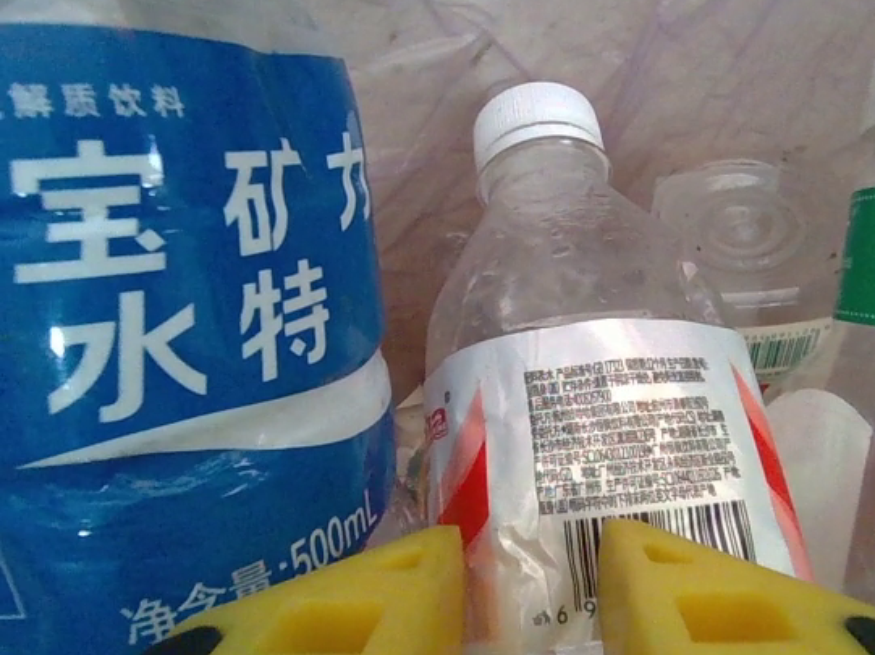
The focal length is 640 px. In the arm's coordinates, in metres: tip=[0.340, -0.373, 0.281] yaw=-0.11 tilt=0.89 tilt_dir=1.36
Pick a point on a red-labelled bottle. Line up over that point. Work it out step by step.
Red-labelled bottle: at (617, 435)
Where the gripper would land: (529, 557)
Offset right in the picture ≈ 0.013 m
Offset up in the picture ≈ 0.017 m
Picture right, in the arm's axes = (cos(yaw), sin(yaw)) = (cos(-0.11), sin(-0.11)) = (0.994, -0.110)
Picture up, in the arm's axes = (-sin(yaw), cos(yaw)) = (0.110, 0.994)
Move = offset right * picture right + offset up * picture up = 0.013 * (0.994, -0.110) + 0.017 * (0.110, 0.994) = (0.015, 0.015) m
New position = tip + move = (0.340, -0.373) + (0.015, 0.015) = (0.355, -0.358) m
Length of the move = sqrt(0.015^2 + 0.015^2) = 0.021 m
Lined up already (within 0.02 m)? 0.021 >= 0.02, so no
